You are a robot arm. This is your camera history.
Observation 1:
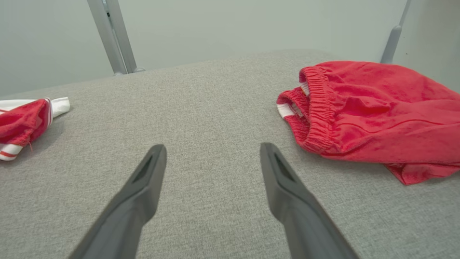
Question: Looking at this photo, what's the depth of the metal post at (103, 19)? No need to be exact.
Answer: 56 centimeters

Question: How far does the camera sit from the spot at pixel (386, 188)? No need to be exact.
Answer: 20 centimeters

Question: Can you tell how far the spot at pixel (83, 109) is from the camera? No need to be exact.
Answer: 28 centimeters

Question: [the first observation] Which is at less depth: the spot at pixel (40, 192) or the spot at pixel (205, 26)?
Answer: the spot at pixel (40, 192)

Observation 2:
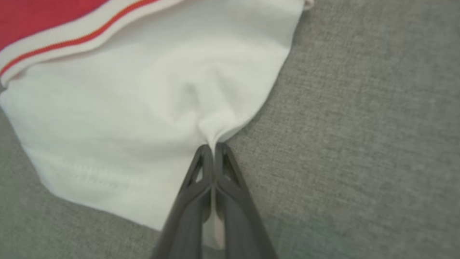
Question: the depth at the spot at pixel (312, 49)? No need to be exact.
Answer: 10 centimeters

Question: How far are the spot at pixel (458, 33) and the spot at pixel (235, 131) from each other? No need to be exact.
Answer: 9 centimeters

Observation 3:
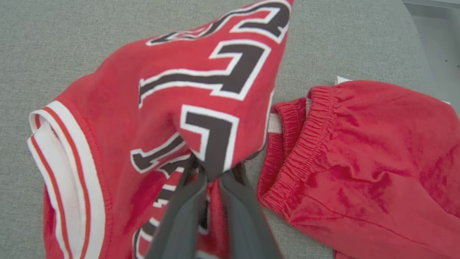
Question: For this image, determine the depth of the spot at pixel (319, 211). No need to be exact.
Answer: 18 centimeters

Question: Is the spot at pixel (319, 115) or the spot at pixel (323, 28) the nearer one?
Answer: the spot at pixel (319, 115)

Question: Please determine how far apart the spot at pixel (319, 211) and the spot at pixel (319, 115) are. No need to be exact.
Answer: 7 centimeters

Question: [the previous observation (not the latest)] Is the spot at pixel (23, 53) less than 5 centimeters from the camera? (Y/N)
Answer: N

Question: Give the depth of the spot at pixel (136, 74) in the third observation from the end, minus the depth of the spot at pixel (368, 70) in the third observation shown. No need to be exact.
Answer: 12 centimeters

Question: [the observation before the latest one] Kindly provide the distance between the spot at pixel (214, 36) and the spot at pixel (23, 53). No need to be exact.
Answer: 10 centimeters

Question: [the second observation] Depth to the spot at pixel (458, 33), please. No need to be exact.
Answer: 9 centimeters

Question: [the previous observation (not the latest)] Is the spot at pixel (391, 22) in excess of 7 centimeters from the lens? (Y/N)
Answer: Y

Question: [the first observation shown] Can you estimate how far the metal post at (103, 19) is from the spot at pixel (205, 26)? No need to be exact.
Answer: 27 centimeters

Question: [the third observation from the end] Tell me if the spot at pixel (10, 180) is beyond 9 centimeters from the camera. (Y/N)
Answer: Y

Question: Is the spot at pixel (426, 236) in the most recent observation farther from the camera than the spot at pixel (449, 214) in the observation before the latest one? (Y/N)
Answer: Y

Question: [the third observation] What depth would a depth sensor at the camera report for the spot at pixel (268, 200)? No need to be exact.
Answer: 18 centimeters

